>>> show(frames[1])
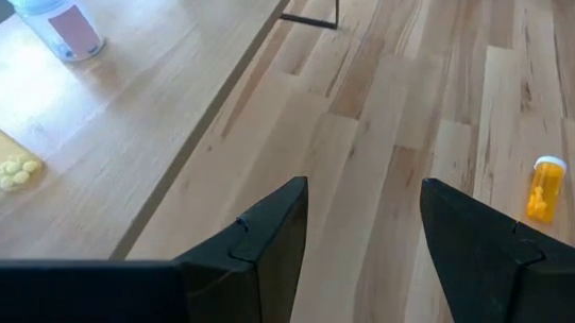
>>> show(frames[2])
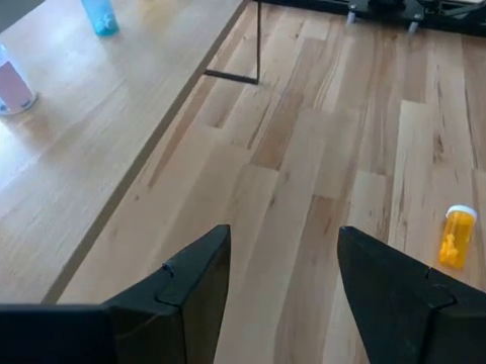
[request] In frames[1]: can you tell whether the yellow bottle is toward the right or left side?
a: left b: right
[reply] b
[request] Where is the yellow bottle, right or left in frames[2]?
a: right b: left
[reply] a
